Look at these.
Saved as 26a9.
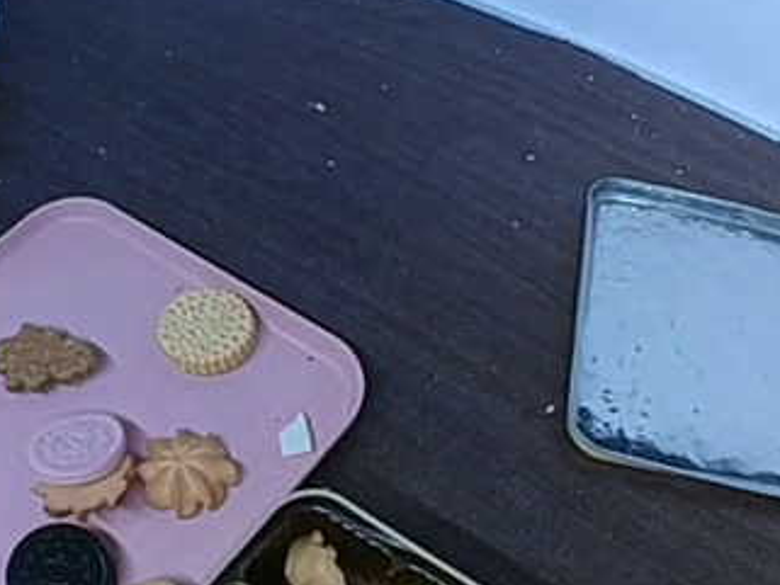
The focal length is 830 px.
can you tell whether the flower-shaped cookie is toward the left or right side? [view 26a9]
Left

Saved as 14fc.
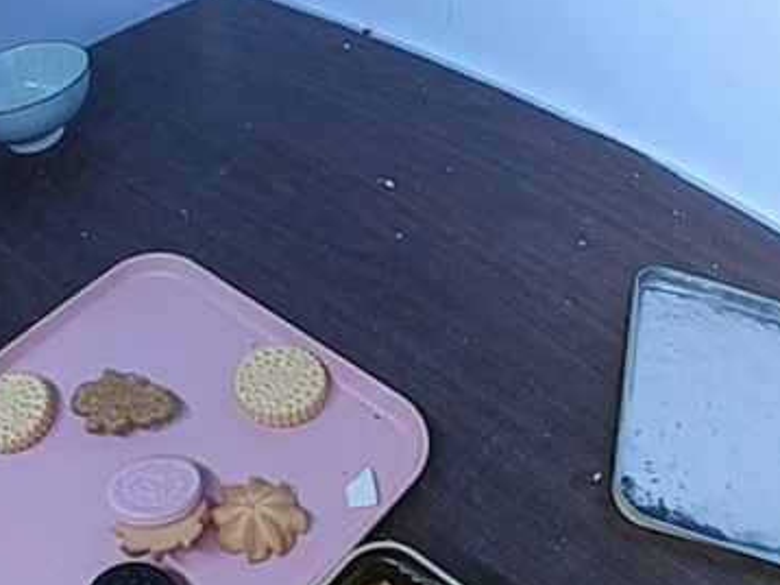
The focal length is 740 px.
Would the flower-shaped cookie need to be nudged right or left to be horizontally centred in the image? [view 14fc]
Right

